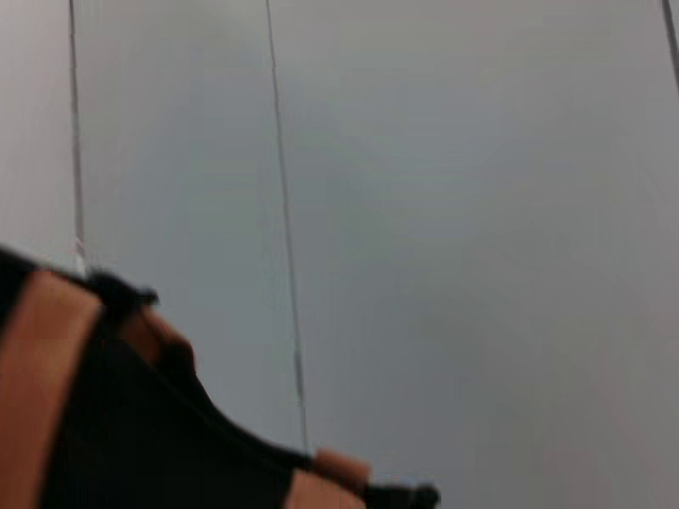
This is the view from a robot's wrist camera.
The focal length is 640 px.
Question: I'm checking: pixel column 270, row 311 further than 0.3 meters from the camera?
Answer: Yes.

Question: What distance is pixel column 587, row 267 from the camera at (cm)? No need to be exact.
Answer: Relative to the camera, pixel column 587, row 267 sits at a depth of 53 centimeters.

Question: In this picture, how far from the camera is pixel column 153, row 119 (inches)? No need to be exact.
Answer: From the lens, pixel column 153, row 119 is about 35 inches away.

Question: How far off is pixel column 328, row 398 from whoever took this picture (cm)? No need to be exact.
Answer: The camera is separated from pixel column 328, row 398 by 68 centimeters.

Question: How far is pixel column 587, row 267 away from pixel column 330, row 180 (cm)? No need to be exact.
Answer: As the crow flies, pixel column 587, row 267 to pixel column 330, row 180 is 29 centimeters.

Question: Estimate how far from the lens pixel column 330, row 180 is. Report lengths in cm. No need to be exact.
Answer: The camera sees pixel column 330, row 180 at a depth of 70 centimeters.

